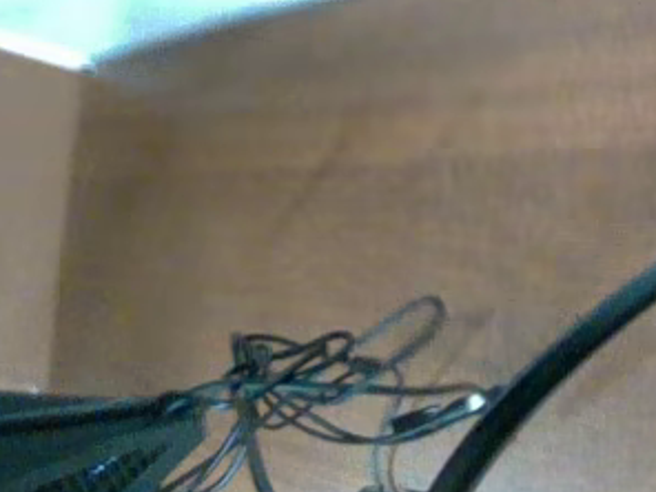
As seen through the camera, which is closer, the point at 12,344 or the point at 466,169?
the point at 466,169

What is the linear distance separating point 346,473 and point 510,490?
0.15m

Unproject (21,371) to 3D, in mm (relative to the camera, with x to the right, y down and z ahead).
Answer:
(-379, 157, 941)

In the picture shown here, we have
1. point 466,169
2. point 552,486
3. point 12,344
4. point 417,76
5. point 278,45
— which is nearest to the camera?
point 552,486

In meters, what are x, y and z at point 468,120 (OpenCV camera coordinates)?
(0.101, -0.089, 0.506)

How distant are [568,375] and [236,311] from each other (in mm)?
347

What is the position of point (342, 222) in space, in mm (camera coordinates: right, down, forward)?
(14, -19, 590)

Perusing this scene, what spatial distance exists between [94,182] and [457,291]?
1.909 ft

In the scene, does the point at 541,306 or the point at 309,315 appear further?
the point at 309,315

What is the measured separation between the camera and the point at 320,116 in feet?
2.06

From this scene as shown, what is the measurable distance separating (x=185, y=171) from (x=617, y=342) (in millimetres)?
504

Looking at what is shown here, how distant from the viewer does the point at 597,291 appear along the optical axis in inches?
16.47

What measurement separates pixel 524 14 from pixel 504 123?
0.07 metres

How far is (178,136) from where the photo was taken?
0.79 meters

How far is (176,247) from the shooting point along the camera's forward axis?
0.77 meters

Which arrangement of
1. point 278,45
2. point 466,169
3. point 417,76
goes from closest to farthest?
point 466,169
point 417,76
point 278,45

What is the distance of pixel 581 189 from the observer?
43.4cm

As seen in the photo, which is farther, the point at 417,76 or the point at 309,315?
the point at 309,315

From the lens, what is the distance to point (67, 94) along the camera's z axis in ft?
3.19

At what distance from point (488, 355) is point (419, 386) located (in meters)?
0.06

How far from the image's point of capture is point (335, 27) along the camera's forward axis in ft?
2.05

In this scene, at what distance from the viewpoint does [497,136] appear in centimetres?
48.6

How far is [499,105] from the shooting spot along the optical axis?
48.8 centimetres
